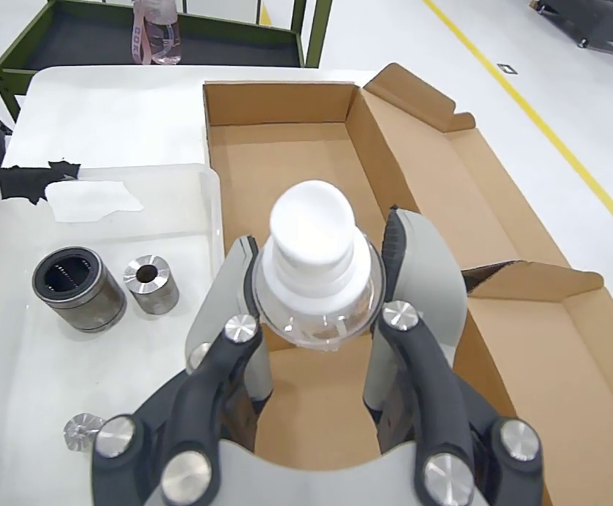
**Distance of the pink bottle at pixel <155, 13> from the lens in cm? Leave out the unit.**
77.9

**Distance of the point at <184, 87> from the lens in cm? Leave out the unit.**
54.1

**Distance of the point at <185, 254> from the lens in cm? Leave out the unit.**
39.1

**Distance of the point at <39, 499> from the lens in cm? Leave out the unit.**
26.9

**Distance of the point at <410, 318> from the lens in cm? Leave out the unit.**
8.7

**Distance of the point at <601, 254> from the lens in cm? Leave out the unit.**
130.5

